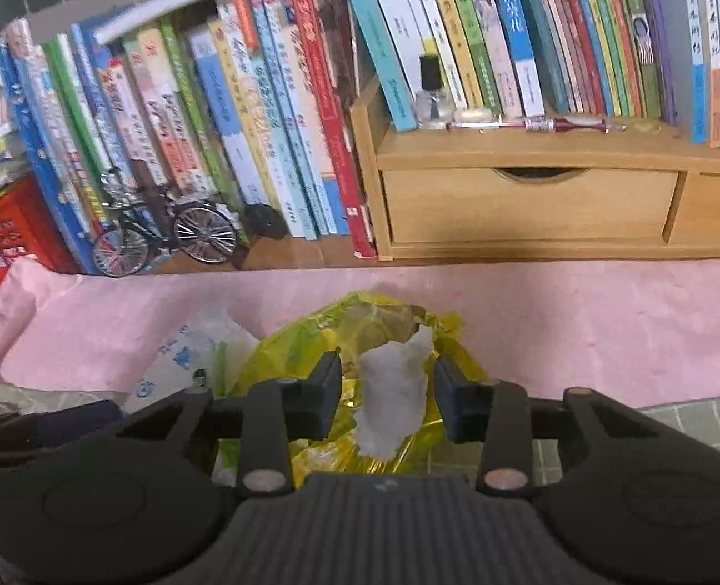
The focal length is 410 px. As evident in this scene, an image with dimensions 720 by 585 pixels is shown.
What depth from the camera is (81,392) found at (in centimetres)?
27.7

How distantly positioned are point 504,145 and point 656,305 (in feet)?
0.52

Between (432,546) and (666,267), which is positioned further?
(666,267)

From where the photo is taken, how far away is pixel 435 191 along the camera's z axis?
28.9 centimetres

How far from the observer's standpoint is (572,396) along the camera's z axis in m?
0.08

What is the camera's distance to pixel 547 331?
0.799 ft

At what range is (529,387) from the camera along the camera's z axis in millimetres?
219

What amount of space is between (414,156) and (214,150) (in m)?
0.18

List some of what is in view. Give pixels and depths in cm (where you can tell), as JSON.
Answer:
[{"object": "white tissue", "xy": [397, 397]}, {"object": "yellow bag", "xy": [291, 358], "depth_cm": 22.6}]

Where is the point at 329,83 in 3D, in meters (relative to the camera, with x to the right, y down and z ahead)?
(-0.022, -0.136, 0.246)

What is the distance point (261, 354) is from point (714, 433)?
0.881 feet

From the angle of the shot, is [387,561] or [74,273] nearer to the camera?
[387,561]

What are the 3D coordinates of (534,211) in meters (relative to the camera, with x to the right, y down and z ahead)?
(0.128, -0.058, 0.280)

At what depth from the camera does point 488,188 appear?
27.7 centimetres

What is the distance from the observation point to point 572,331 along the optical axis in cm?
23.8

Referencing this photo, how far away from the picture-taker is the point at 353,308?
0.23m

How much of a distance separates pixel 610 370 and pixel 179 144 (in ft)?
1.23

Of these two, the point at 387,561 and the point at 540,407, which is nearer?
the point at 387,561
